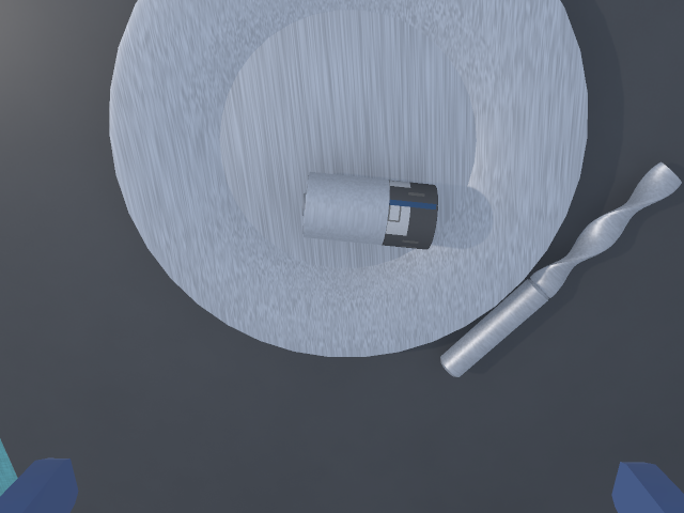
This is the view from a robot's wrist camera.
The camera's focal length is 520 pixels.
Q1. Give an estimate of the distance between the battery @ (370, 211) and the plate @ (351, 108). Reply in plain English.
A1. Around 4.3 cm, point to point.

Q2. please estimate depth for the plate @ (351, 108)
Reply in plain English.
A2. Its depth is about 20.4 cm.

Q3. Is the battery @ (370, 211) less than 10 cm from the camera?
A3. No

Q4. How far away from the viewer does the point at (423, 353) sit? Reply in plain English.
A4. About 25.1 cm.

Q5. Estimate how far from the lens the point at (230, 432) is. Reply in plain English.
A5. Approximately 27.0 cm.

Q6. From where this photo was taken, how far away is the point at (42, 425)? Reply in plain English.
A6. The depth is 26.8 cm.

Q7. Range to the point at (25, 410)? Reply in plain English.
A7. The depth is 26.4 cm.

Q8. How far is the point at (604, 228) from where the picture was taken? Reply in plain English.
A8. 21.8 cm or so.

